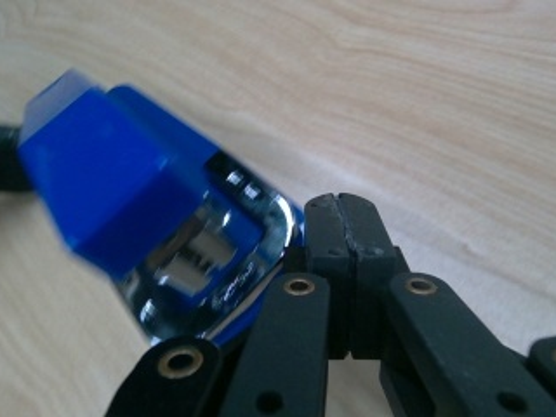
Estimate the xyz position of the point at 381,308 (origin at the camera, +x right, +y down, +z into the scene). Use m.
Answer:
(0.021, 0.020, 0.074)

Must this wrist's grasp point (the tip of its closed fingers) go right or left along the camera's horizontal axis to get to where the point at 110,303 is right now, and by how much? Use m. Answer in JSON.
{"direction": "left", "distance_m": 0.074}

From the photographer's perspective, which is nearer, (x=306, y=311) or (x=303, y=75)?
(x=306, y=311)

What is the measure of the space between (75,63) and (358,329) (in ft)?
0.749

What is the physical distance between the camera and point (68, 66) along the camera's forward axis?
0.227 meters

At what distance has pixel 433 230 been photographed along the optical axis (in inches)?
4.16

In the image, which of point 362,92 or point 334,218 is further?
point 362,92

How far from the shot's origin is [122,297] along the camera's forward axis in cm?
11.8

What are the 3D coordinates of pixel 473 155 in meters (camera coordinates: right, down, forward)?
(0.061, -0.016, 0.113)

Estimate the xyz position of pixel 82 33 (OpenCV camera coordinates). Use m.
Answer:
(-0.120, -0.108, 0.242)

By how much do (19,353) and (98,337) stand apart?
31 mm

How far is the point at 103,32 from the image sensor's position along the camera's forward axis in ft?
0.771

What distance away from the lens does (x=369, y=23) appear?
0.523 feet

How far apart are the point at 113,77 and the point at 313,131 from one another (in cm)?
12.6

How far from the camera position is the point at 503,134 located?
4.43 inches

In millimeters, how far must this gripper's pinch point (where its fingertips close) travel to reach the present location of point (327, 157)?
32

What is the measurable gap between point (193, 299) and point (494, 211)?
8.9 cm

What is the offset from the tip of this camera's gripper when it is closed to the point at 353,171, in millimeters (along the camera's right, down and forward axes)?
(8, -19, 13)

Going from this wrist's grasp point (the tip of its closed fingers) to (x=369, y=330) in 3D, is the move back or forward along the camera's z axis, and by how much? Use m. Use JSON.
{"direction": "back", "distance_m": 0.034}

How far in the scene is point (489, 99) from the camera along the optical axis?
12.0cm

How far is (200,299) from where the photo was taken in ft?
0.356

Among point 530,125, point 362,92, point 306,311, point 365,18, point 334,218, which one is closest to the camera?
point 306,311

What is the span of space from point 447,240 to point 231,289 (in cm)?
6.2

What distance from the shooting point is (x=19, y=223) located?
0.560 feet

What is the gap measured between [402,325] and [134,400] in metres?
0.042

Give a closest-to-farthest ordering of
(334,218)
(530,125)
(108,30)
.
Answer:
(334,218), (530,125), (108,30)

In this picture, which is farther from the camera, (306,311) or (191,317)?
(191,317)
